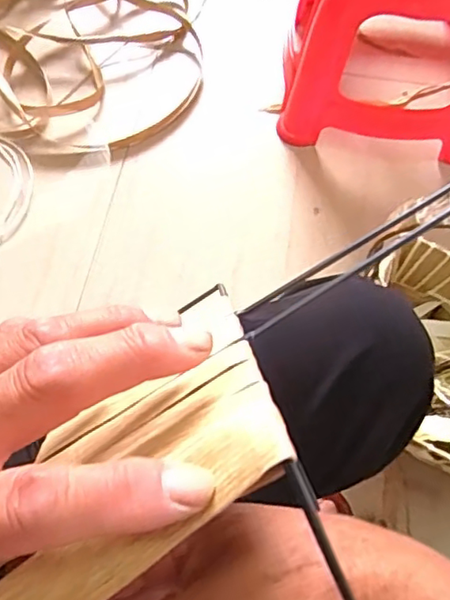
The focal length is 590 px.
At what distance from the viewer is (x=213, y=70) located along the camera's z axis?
1.03 metres

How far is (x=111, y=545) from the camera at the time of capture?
16.5cm

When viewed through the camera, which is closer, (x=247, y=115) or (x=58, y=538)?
(x=58, y=538)

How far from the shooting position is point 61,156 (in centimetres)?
96.3

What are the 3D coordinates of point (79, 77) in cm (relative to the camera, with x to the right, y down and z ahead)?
(-25.9, -39.5, 101.1)

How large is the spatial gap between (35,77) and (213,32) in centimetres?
33.7

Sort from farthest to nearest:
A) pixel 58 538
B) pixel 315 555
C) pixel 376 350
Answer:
pixel 376 350, pixel 315 555, pixel 58 538

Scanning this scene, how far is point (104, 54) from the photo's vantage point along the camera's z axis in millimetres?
1021

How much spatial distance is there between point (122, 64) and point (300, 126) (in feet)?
1.15

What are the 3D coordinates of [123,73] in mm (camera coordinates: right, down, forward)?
(-183, -409, 1030)

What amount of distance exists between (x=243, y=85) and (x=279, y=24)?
0.14 m

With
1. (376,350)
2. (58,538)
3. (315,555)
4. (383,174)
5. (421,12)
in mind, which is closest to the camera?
(58,538)

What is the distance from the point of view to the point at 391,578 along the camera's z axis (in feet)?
0.62

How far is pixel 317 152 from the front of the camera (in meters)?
0.95

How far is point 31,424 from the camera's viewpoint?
0.17m

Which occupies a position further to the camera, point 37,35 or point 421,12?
point 37,35

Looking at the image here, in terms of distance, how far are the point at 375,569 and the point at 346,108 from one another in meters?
0.80

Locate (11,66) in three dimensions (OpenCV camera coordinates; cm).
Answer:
(-38.8, -42.5, 102.5)

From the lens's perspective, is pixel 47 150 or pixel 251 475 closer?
pixel 251 475

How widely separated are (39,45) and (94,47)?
4.02 inches

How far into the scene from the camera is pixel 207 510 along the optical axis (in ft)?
0.52

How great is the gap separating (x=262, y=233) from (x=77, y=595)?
803mm

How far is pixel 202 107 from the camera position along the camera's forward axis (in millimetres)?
1000
